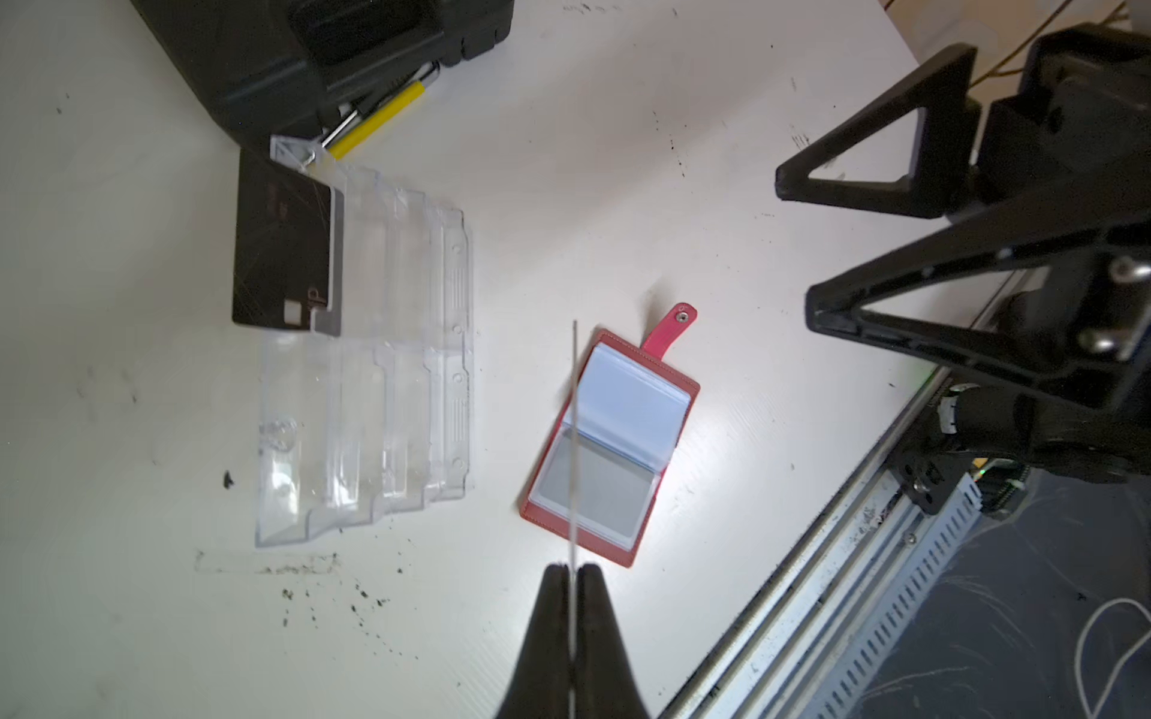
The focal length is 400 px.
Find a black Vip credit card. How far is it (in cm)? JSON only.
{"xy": [289, 211], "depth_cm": 22.3}
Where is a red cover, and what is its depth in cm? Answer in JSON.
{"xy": [681, 316], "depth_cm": 33.5}
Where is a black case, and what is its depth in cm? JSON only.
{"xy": [273, 61], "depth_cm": 25.0}
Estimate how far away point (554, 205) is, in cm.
34.8
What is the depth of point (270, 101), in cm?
25.7
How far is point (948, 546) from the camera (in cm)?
40.2
